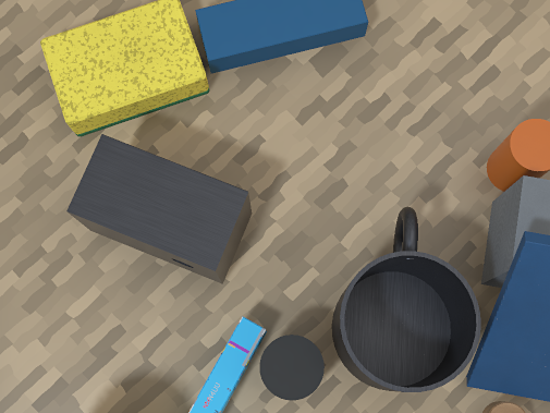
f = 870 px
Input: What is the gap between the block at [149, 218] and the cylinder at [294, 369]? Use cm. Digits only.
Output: 5.8
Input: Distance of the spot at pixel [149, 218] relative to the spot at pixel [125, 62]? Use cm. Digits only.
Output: 13.4
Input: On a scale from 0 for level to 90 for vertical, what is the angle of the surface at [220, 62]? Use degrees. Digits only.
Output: 89
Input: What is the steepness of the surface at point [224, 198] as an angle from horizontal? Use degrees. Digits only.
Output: 0
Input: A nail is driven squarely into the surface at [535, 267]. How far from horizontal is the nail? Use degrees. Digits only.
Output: 38
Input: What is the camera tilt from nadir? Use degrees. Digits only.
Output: 11
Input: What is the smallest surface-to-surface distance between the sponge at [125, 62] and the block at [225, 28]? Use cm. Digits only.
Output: 0.5
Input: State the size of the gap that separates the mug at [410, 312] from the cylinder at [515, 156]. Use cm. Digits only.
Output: 7.5
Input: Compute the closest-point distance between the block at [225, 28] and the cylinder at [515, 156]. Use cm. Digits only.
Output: 13.5
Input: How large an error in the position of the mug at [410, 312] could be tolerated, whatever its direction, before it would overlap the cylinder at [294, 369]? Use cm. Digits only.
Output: 1.4
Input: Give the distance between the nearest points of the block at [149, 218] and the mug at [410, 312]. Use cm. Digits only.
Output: 8.4
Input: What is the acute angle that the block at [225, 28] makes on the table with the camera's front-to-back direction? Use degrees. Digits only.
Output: 77
